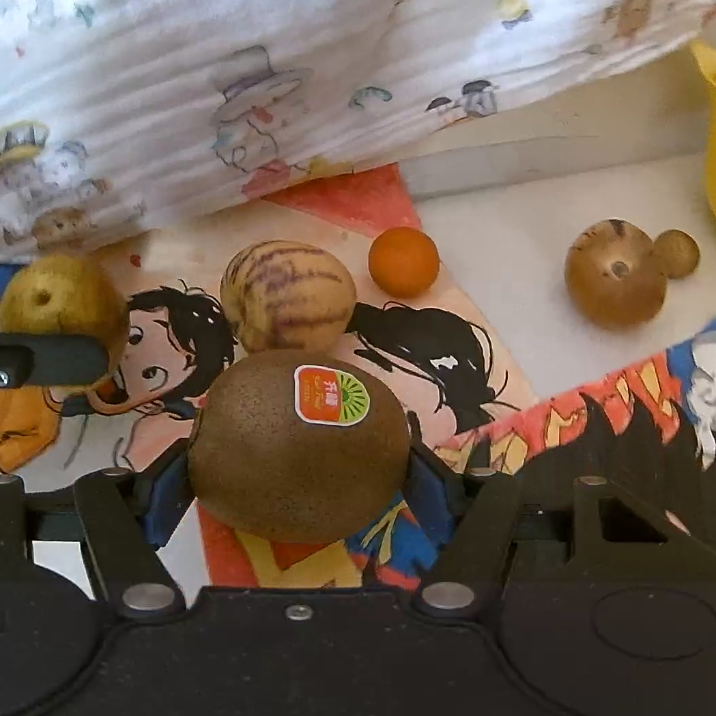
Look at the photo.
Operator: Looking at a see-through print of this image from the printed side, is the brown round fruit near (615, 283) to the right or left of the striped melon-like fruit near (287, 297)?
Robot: Right
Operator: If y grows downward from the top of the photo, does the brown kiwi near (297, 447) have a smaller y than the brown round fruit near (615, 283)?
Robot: No
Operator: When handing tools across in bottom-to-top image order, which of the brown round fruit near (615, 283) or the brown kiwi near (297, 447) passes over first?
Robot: The brown kiwi
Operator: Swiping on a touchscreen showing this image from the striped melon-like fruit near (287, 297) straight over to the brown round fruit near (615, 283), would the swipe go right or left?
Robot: Right
